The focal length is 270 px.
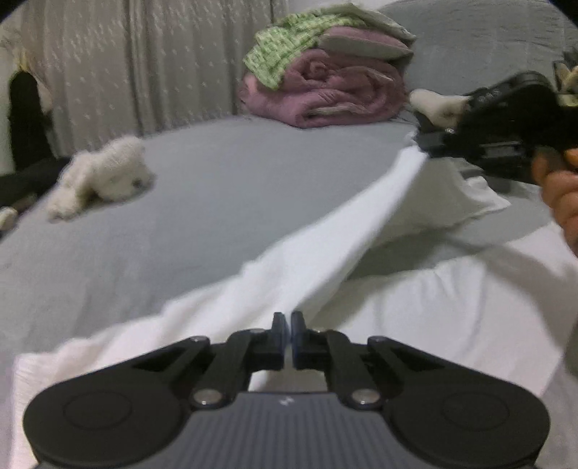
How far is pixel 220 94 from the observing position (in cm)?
198.8

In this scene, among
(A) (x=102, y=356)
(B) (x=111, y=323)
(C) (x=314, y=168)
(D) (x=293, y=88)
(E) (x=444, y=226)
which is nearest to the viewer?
(A) (x=102, y=356)

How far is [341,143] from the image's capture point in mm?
710

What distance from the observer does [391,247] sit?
28.2 centimetres

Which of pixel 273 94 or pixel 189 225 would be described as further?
pixel 273 94

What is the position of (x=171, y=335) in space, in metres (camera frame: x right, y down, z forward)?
(-0.087, 0.061, 0.185)

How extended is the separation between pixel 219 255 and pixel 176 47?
2322 millimetres

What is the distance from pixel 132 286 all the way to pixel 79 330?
7.5cm

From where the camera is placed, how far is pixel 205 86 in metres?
1.907

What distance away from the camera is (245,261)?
27.2 cm

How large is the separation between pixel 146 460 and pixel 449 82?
3.695 feet

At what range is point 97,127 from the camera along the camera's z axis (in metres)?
1.676

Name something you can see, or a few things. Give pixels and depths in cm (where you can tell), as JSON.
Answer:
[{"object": "white garment", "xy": [325, 245]}, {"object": "grey curtain", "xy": [144, 65], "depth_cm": 155.6}, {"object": "white plush dog", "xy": [105, 173], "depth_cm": 41.1}, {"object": "grey bed", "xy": [198, 188], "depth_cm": 45.8}]

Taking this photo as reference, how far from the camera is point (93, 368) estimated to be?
152 millimetres

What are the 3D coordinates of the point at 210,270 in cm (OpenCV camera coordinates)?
(-7.5, 1.6, 26.2)

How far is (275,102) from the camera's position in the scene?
0.954m

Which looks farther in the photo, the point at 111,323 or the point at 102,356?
the point at 111,323

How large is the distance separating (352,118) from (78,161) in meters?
0.899
